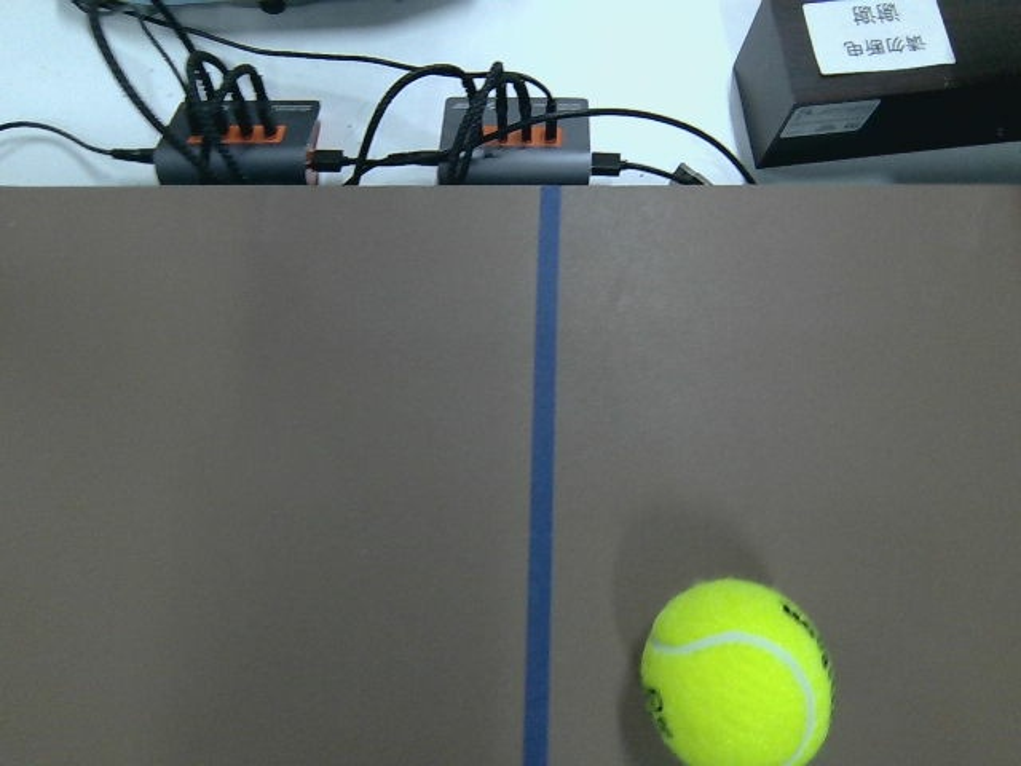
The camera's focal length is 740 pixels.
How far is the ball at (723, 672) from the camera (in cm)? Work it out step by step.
Real size ≈ 6.4 cm
Edge pixels: (642, 672), (831, 672)
Size in pixels = 831 − 642 = 189 px
Distance = focal length × real size / size in pixels = 740 × 6.4 / 189 = 25.1 cm
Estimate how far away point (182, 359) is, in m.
0.337
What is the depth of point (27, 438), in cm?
32.8
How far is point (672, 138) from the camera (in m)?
0.472
